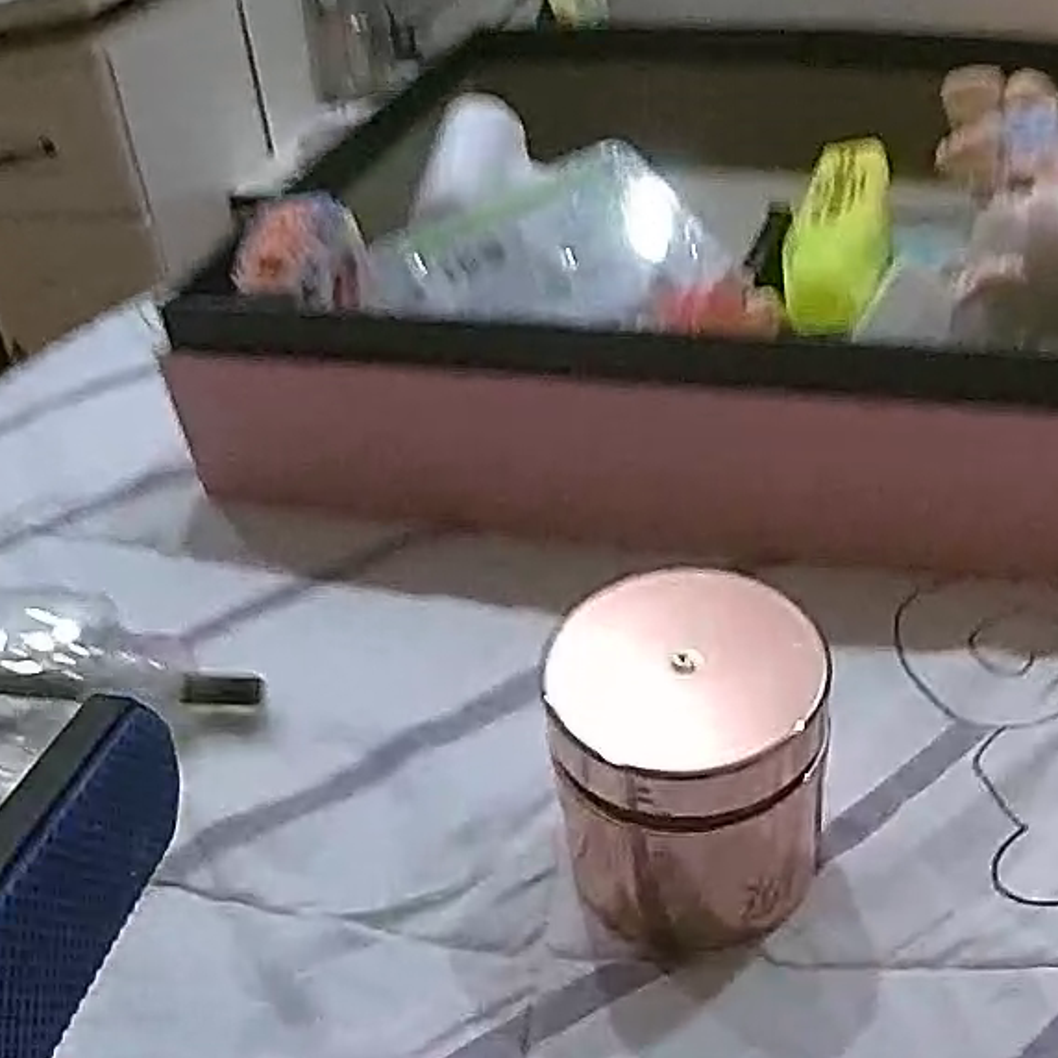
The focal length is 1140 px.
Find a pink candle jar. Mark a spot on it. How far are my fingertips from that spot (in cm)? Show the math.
Where the fingertips would meet: pixel (653, 702), depth ~ 12.9 cm
Pink candle jar: pixel (683, 685), depth ~ 17.0 cm
Forward = object depth - fingertip depth = 17.0 - 12.9 = 4.1 cm
Right of the fingertips ~ 0.5 cm
Down from the fingertips ~ 0.9 cm
Distance = sqrt(forward**2 + right**2 + down**2) = sqrt(4.1**2 + 0.5**2 + 0.9**2) = 4.2 cm
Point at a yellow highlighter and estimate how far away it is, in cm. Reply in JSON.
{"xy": [836, 250], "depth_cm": 27.3}
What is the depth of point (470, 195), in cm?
33.5
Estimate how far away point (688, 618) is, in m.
0.181
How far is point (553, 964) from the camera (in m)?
0.178
